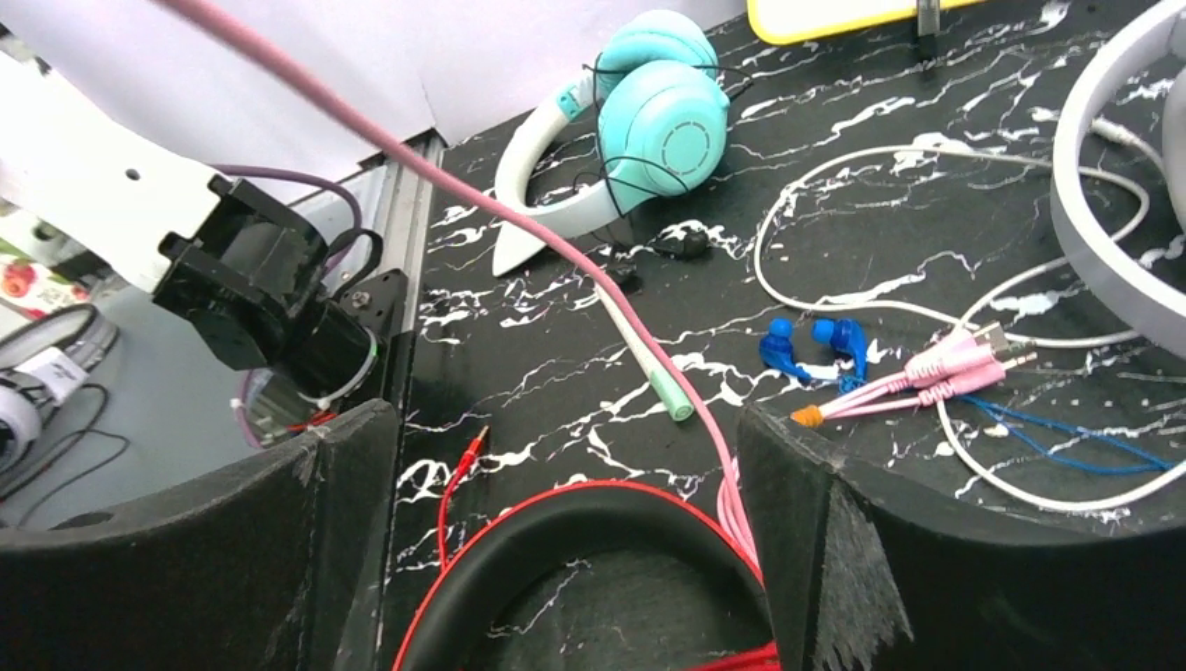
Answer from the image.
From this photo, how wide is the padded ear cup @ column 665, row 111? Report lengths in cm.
The padded ear cup @ column 665, row 111: about 8.2 centimeters.
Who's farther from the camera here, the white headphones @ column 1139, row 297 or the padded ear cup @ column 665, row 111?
The padded ear cup is more distant.
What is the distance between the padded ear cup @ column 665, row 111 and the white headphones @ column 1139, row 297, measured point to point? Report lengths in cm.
I get 24.6 centimeters.
